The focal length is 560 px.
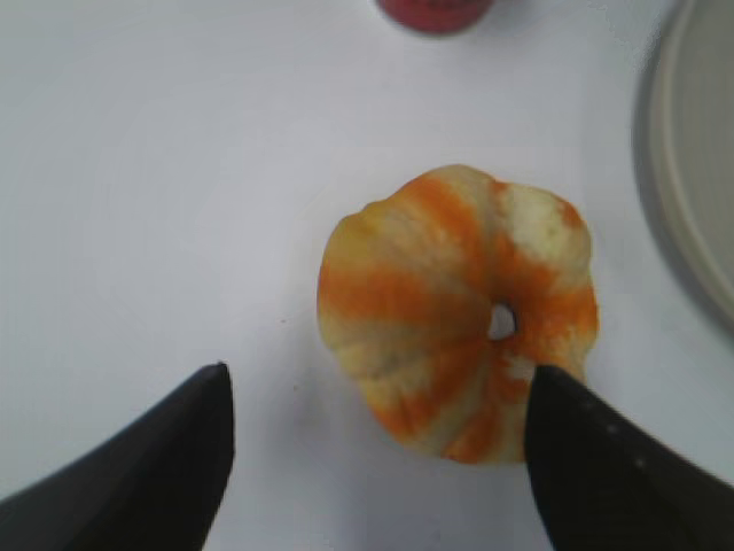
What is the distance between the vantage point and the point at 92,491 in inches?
2.88

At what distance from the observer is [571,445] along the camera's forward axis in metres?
0.097

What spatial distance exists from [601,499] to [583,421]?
12 mm

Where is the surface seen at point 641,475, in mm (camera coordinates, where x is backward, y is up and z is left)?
(-78, -30, -37)

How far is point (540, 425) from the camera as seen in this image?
0.111 meters

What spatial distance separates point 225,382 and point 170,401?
1.4 centimetres

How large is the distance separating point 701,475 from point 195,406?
0.079 m

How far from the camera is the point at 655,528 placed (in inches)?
2.76

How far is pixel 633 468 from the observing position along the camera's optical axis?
7.9 cm

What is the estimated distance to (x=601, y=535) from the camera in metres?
0.087

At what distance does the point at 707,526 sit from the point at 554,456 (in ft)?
0.130

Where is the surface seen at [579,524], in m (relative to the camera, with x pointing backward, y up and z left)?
(-0.094, -0.044, -0.035)

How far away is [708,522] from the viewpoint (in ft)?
0.217

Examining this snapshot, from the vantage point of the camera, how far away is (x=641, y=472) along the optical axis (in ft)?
0.258

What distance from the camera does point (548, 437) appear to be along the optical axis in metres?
0.107

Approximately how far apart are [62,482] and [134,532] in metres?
0.012

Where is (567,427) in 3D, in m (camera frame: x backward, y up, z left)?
(-0.098, -0.029, -0.034)
